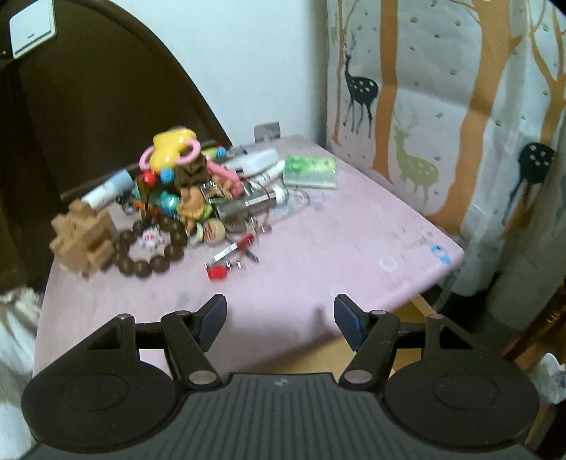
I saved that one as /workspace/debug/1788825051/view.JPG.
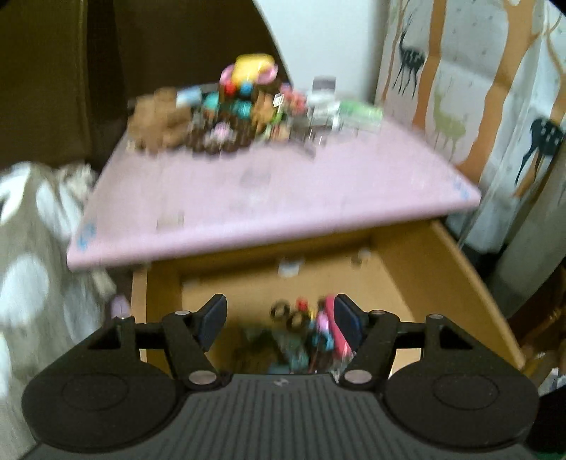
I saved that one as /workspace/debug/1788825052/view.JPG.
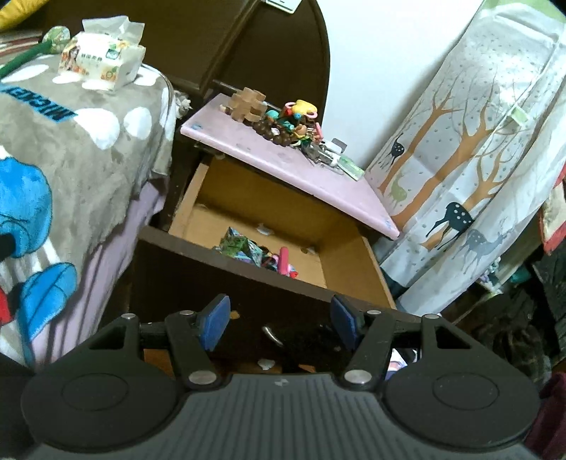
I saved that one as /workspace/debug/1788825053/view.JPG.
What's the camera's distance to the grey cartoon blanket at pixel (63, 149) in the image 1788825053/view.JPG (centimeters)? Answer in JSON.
{"value_cm": 19.2}
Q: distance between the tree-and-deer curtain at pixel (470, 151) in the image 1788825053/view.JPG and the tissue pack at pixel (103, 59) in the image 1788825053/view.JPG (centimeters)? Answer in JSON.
{"value_cm": 69.2}
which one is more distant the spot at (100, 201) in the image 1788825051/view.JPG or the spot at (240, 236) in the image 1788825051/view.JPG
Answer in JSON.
{"value": "spot at (100, 201) in the image 1788825051/view.JPG"}
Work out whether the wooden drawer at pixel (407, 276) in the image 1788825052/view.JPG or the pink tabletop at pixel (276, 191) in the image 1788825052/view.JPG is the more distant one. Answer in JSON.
{"value": "wooden drawer"}
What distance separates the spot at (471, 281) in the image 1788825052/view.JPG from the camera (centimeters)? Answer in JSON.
{"value_cm": 24.4}
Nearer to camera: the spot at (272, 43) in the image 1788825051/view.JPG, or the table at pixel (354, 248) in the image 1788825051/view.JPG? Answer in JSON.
{"value": "table at pixel (354, 248) in the image 1788825051/view.JPG"}
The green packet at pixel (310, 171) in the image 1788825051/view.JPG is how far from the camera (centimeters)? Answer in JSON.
{"value_cm": 34.1}
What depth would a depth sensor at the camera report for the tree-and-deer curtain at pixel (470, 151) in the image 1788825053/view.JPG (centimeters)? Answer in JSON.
{"value_cm": 42.9}
